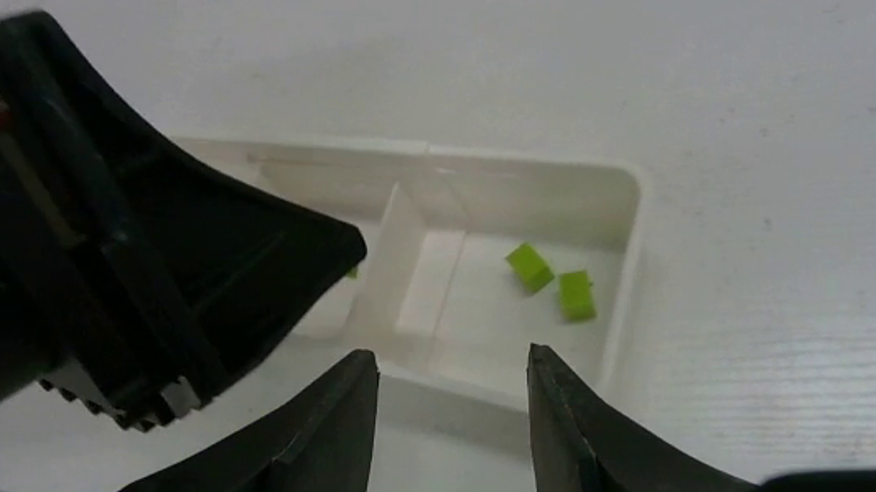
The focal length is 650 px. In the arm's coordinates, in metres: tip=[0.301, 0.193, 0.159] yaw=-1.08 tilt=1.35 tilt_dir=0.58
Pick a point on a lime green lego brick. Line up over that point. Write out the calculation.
Lime green lego brick: at (575, 285)
Where the gripper would land: (591, 463)
Gap right in the image: about 0.005 m (measured parallel to the ground, though from here the point appears left of the landing spot)
Gap up in the image: about 0.070 m
Image right, in the arm's axes = (cos(yaw), sin(yaw)) = (cos(-1.08), sin(-1.08)) = (0.471, -0.882)
Image up, in the arm's axes = (-sin(yaw), cos(yaw)) = (0.882, 0.471)
Move = gap right * image right + gap up * image up = 0.005 * (0.471, -0.882) + 0.070 * (0.882, 0.471) = (0.064, 0.029) m
Target = tip + move = (0.301, 0.193) + (0.064, 0.029) = (0.365, 0.222) m
Length of the move = sqrt(0.064^2 + 0.029^2) = 0.070 m
Lined up already (within 0.02 m)? 0.070 >= 0.02, so no
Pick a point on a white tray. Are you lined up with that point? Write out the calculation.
White tray: at (435, 301)
Where the gripper would land: (591, 463)
Gap right in the image: about -0.067 m
Gap up in the image: about 0.081 m
Image right, in the arm's axes = (cos(yaw), sin(yaw)) = (cos(-1.08), sin(-1.08)) = (0.471, -0.882)
Image up, in the arm's axes = (-sin(yaw), cos(yaw)) = (0.882, 0.471)
Move = gap right * image right + gap up * image up = -0.067 * (0.471, -0.882) + 0.081 * (0.882, 0.471) = (0.040, 0.097) m
Target = tip + move = (0.301, 0.193) + (0.040, 0.097) = (0.341, 0.290) m
Length of the move = sqrt(0.040^2 + 0.097^2) = 0.105 m
Lined up (within 0.02 m)? 0.105 >= 0.02, so no
